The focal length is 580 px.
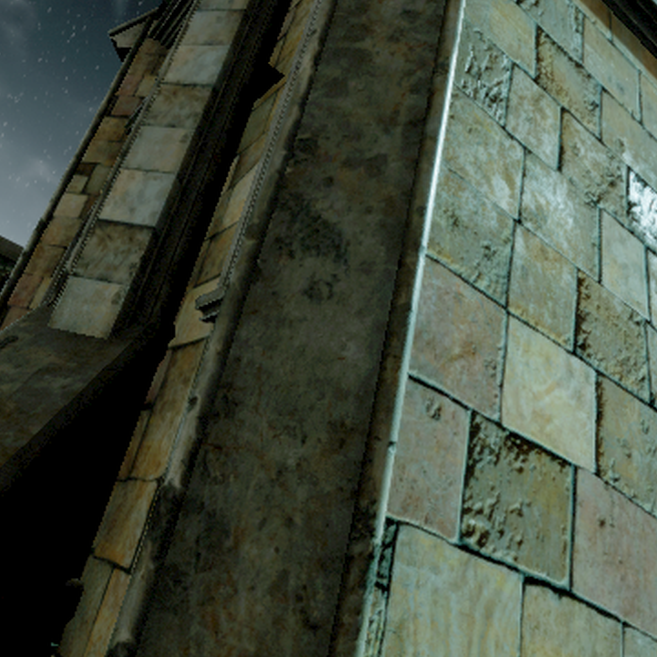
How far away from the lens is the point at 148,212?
3.91 meters

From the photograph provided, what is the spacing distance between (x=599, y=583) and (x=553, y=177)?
5.69ft

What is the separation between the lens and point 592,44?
360cm

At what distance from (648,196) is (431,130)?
6.97ft

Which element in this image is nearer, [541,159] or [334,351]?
[334,351]

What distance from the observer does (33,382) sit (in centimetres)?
307

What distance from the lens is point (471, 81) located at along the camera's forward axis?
2.69 metres

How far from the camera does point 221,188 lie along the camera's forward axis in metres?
4.62

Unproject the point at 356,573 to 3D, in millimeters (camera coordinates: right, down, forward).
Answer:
(52, 569, 1489)

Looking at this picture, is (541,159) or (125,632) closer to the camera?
(125,632)

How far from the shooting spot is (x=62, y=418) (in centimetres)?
285

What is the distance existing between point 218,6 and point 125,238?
248cm

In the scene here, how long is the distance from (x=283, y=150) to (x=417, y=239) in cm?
60

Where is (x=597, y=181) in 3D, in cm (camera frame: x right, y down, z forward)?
(138, -79, 324)

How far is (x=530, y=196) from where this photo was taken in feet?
9.15

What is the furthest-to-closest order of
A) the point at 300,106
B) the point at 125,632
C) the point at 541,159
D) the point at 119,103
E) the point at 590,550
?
the point at 119,103
the point at 541,159
the point at 590,550
the point at 300,106
the point at 125,632

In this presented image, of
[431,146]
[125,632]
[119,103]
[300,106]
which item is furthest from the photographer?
[119,103]

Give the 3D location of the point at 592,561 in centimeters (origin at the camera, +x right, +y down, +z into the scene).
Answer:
(96, 85, 250)

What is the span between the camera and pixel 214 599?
151 cm

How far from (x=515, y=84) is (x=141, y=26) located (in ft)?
26.3

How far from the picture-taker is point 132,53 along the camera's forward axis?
8446 millimetres

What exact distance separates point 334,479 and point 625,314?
6.86 ft

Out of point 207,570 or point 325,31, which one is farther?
point 325,31
